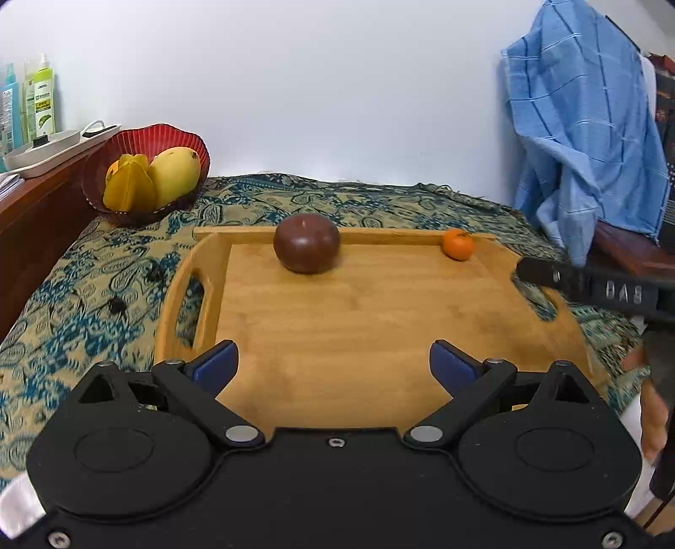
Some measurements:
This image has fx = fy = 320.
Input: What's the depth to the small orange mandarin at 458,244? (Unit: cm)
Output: Approximately 34.4 centimeters.
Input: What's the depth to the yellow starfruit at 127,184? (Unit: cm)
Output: Approximately 33.0 centimeters.
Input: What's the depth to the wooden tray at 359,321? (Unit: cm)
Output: Approximately 26.1 centimeters.
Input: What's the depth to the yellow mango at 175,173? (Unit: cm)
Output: Approximately 38.1 centimeters.
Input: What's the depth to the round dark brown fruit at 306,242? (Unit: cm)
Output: Approximately 28.7 centimeters.
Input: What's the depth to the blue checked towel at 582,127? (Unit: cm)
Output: Approximately 48.2 centimeters.
